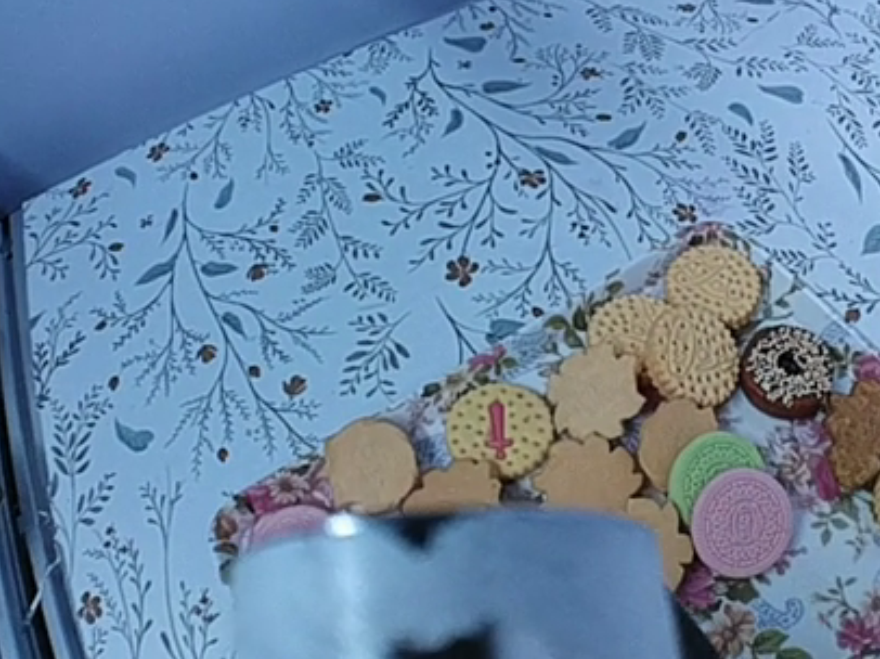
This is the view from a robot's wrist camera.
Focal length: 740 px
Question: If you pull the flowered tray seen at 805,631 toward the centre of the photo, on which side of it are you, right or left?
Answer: Left.

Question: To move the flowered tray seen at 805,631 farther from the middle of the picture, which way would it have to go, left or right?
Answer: Right.

